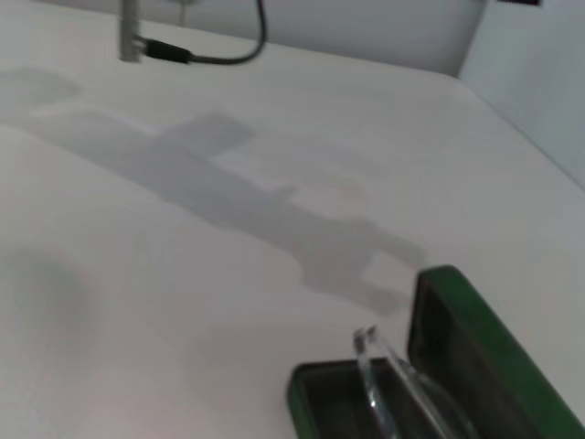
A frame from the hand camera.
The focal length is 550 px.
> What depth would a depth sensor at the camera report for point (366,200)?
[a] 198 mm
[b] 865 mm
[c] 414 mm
[c] 414 mm
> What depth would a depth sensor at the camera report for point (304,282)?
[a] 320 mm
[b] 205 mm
[a] 320 mm
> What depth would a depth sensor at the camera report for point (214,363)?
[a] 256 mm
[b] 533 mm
[a] 256 mm
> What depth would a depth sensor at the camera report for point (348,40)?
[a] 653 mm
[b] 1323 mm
[a] 653 mm
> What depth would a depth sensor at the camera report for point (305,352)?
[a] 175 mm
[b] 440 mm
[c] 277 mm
[c] 277 mm
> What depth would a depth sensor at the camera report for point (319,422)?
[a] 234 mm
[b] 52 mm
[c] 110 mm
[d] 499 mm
[a] 234 mm
